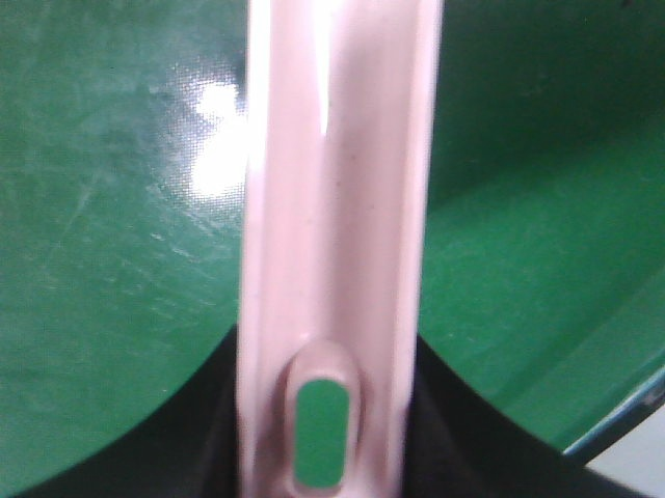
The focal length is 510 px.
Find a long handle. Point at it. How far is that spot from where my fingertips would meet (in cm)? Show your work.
Where the fingertips would meet: at (317, 356), depth ~ 12.0 cm
Long handle: at (343, 70), depth ~ 9.8 cm
Forward = object depth - fingertip depth = 9.8 - 12.0 = -2.2 cm
Right of the fingertips ~ 0.5 cm
Down from the fingertips ~ -6.0 cm
Straight-line distance = sqrt(forward**2 + right**2 + down**2) = sqrt((-2.2)**2 + 0.5**2 + (-6.0)**2) = 6.4 cm
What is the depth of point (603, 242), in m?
0.180
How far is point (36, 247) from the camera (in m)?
0.205
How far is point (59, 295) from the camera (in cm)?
21.5
